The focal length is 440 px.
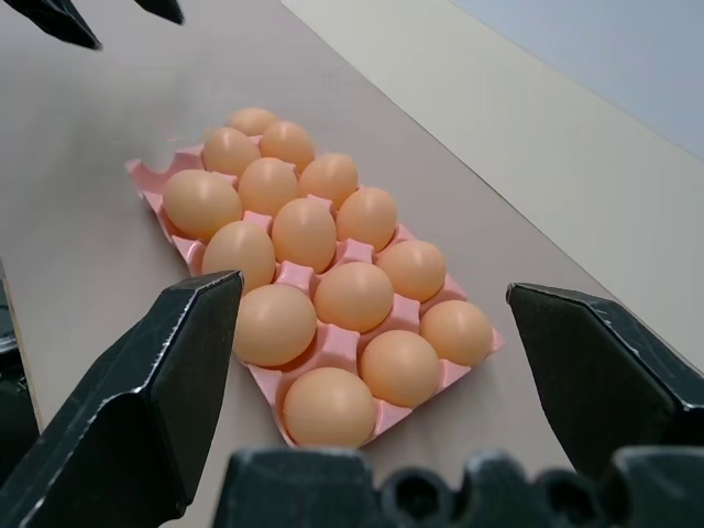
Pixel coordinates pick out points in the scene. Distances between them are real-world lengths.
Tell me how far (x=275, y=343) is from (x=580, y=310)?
0.15 meters

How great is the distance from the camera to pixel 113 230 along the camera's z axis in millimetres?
282

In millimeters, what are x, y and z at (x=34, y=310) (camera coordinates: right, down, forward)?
(-170, 27, 234)

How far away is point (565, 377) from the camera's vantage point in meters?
0.08

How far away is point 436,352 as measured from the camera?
0.725 ft

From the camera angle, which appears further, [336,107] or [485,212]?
[336,107]

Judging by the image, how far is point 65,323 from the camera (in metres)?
0.23

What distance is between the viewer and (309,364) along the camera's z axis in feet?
0.71

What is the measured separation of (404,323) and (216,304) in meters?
0.17

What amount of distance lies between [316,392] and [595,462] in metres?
0.14

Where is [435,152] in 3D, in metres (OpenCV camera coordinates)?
(0.090, -0.112, 0.446)

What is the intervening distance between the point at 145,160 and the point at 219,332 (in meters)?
0.30

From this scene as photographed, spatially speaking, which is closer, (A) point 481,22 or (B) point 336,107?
(B) point 336,107

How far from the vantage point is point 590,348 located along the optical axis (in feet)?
0.23

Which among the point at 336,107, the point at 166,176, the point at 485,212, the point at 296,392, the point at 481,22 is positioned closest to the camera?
the point at 296,392

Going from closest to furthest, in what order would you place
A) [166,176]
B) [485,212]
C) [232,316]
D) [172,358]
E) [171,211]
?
[172,358] → [232,316] → [171,211] → [166,176] → [485,212]

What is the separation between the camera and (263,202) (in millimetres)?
272

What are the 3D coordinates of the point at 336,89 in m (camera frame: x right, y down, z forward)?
(-0.012, -0.195, 0.492)

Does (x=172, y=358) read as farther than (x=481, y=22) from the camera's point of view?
No

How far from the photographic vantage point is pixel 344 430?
0.609ft

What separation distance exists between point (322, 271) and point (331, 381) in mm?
80

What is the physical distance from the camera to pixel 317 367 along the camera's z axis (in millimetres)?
209

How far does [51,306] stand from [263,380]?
134 millimetres
